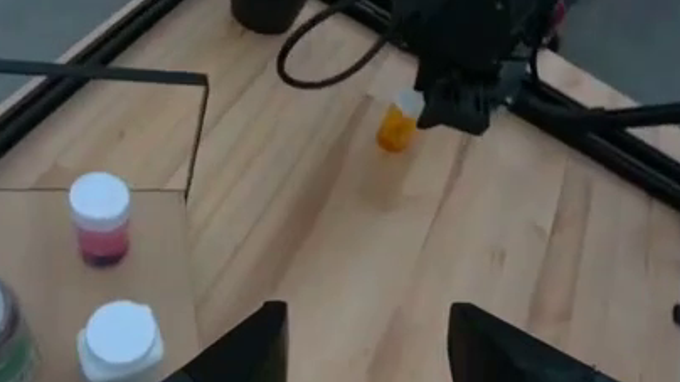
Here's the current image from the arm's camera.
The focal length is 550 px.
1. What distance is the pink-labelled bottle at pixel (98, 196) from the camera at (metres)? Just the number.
0.37
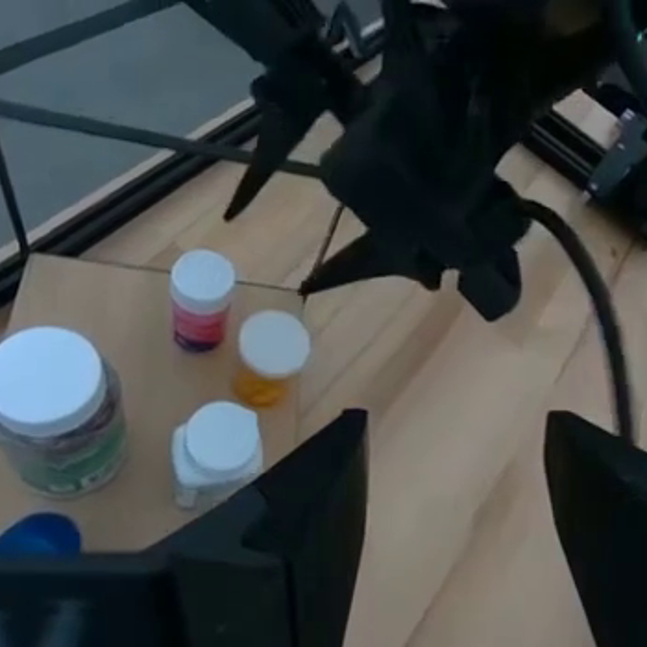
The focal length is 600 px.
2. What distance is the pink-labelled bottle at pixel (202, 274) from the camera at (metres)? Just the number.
0.38
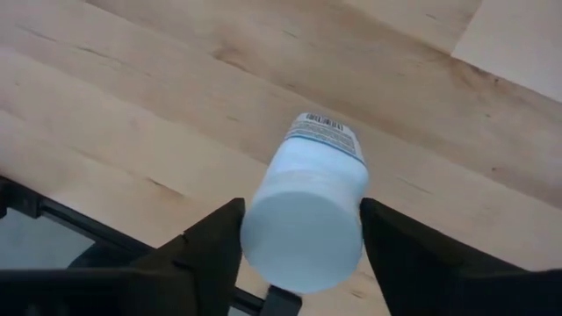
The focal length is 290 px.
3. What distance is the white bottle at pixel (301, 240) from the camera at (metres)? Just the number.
0.09
